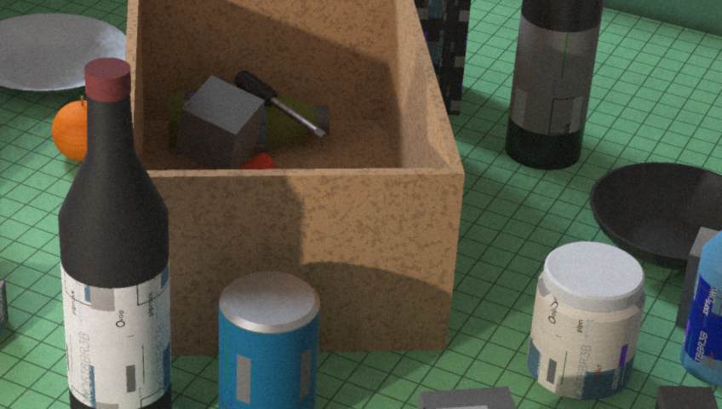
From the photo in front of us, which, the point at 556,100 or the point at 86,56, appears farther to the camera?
the point at 86,56

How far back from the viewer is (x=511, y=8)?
5.980 feet

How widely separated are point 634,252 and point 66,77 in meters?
0.627

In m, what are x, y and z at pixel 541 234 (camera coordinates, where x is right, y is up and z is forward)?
(0.165, -0.028, 1.425)

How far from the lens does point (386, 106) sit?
61.32 inches

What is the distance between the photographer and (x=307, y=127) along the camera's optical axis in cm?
144.7

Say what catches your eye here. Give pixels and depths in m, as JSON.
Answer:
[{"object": "jar", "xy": [587, 320], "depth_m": 1.181}, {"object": "can", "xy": [268, 342], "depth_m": 1.114}]

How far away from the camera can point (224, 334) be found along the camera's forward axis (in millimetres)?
1133

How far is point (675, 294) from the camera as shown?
4.454ft

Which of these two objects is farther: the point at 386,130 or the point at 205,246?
the point at 386,130

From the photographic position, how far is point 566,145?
151.0 cm

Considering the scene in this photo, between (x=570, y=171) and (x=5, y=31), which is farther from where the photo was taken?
(x=5, y=31)

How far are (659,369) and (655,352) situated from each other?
0.022 metres

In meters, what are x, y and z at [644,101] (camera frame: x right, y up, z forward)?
(0.301, 0.109, 1.648)

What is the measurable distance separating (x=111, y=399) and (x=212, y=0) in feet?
1.632

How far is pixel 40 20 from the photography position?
1691mm

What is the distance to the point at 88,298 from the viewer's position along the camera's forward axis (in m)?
1.078

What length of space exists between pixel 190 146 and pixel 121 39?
0.280 metres
